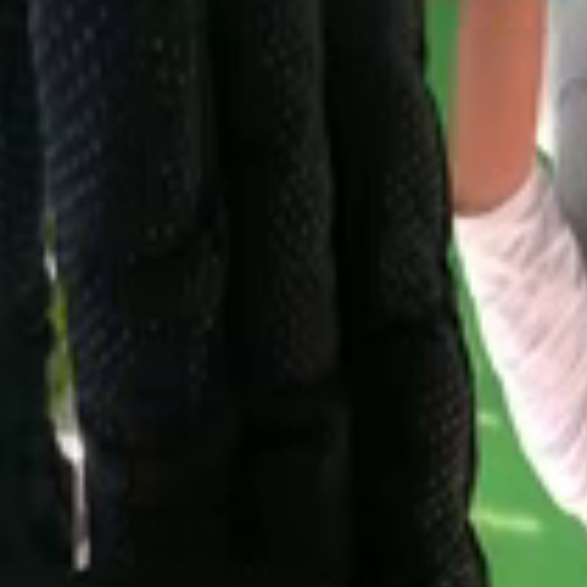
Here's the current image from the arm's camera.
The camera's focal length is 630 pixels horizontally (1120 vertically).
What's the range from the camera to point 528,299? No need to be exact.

around 711 mm

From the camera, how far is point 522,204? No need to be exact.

around 676 mm

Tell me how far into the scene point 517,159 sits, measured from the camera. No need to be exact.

around 658 mm

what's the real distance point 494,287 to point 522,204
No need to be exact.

around 62 mm

